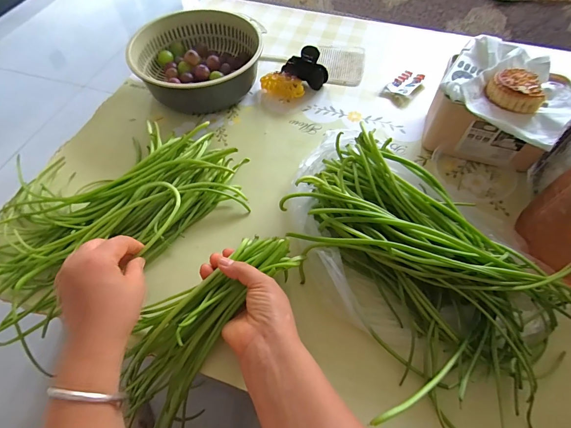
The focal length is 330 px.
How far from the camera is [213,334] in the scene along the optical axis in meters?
0.351

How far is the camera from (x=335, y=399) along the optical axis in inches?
11.15

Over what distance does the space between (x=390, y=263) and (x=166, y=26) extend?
58.6 cm

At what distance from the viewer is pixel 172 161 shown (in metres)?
0.461

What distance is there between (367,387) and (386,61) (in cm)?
61.0

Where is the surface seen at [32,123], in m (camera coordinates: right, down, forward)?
(-1.001, -0.356, 1.299)

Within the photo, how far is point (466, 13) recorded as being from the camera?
1.028 m

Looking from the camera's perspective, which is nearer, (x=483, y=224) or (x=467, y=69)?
(x=483, y=224)

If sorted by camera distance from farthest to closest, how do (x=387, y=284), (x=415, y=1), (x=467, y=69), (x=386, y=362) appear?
(x=415, y=1) > (x=467, y=69) > (x=387, y=284) > (x=386, y=362)

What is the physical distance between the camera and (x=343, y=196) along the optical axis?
39.2 cm

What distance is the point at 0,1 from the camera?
175.5cm

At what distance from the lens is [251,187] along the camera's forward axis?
0.494 meters

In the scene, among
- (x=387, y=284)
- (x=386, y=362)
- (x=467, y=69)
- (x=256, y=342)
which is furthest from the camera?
(x=467, y=69)

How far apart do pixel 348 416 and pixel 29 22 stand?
2479 millimetres

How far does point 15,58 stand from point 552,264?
2.481 meters

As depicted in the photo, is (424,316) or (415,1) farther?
(415,1)

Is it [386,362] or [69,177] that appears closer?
[386,362]

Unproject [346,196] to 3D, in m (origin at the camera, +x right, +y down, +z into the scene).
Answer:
(0.073, -0.021, 0.391)

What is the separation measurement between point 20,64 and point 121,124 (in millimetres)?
1900

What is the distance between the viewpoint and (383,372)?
13.66 inches

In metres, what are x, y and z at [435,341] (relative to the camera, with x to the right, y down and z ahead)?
(0.161, 0.137, 0.353)

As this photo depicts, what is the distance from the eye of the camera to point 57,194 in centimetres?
47.9

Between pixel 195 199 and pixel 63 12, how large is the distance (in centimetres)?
225.1
